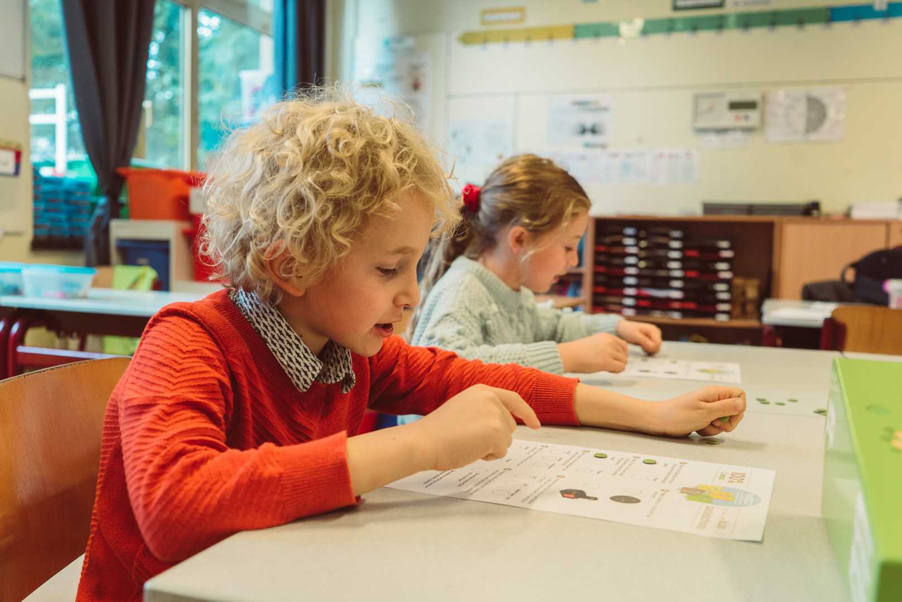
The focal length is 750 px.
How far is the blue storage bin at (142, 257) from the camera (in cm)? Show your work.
Edge pixels: (119, 263), (170, 263)
True span: about 25.7 cm
Span in the image = 170 - 119 = 51 px
Depth = focal length * true span / span in the image = 750 * 25.7 / 51 = 377.9 cm
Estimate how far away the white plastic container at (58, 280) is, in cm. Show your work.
Edge pixels: (22, 280), (92, 282)
True span: about 22.6 cm
Span in the image = sqrt((92 - 22)^2 + (282 - 280)^2) = 70 px
Depth = focal length * true span / span in the image = 750 * 22.6 / 70 = 242.1 cm
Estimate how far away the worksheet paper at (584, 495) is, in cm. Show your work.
Edge pixels: (393, 482), (765, 529)
True span: about 36.1 cm
Span in the image = sqrt((765 - 393)^2 + (529 - 482)^2) = 375 px
Depth = focal length * true span / span in the image = 750 * 36.1 / 375 = 72.2 cm
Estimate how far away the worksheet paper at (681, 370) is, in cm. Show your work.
Edge pixels: (626, 366), (741, 373)
True span: about 22.7 cm
Span in the image = sqrt((741 - 626)^2 + (373 - 366)^2) = 115 px
Depth = focal length * true span / span in the image = 750 * 22.7 / 115 = 148.0 cm
